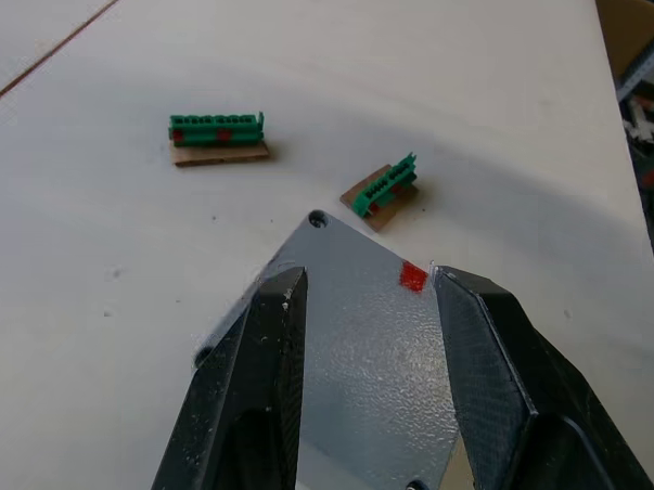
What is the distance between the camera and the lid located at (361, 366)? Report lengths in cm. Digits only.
12.9
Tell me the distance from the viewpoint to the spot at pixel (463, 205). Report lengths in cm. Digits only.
25.8
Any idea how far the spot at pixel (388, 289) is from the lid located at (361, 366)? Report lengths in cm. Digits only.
2.9
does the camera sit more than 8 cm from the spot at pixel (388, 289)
Yes
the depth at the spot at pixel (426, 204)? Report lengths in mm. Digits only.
251
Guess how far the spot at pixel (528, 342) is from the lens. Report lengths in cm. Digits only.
6.7
